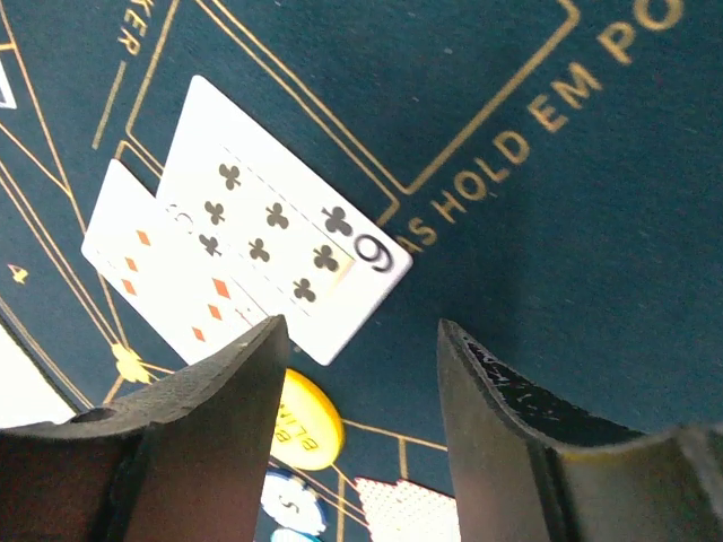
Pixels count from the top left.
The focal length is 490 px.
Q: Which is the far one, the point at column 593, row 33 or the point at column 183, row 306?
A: The point at column 183, row 306
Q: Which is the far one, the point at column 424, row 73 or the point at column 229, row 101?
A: The point at column 229, row 101
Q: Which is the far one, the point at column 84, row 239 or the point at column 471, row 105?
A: The point at column 84, row 239
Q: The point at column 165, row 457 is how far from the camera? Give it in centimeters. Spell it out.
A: Seven centimetres
